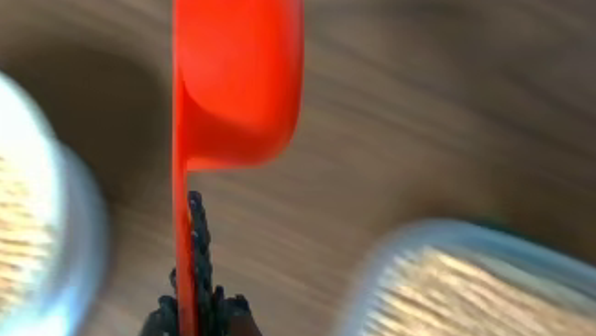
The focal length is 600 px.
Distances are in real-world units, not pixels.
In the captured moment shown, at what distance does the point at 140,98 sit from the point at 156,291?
0.401 ft

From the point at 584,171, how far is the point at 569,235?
0.128 ft

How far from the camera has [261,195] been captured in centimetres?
36.2

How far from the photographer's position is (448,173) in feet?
1.222

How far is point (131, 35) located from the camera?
38.2 cm

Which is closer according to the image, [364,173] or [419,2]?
[364,173]

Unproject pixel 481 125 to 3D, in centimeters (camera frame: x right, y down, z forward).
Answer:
(10.6, -2.6, 38.1)

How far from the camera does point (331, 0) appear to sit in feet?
1.298

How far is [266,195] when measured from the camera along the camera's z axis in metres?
0.363

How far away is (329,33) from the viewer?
1.279 feet

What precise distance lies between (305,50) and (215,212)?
11.8cm

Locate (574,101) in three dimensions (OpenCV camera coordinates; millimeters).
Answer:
(160, -40, 388)

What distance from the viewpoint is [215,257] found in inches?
13.88

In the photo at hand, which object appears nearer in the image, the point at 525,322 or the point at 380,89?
the point at 525,322

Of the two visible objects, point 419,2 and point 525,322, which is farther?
point 419,2

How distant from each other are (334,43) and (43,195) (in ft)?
0.668

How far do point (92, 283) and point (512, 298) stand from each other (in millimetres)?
221

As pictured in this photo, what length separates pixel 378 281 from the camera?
0.286m

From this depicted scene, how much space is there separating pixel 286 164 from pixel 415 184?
0.075 m

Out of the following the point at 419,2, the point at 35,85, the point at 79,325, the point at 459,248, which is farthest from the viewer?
the point at 419,2

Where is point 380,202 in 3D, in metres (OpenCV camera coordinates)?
(0.046, 0.020, 0.366)

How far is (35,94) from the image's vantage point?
369 millimetres

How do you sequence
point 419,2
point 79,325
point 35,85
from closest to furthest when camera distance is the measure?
point 79,325 → point 35,85 → point 419,2
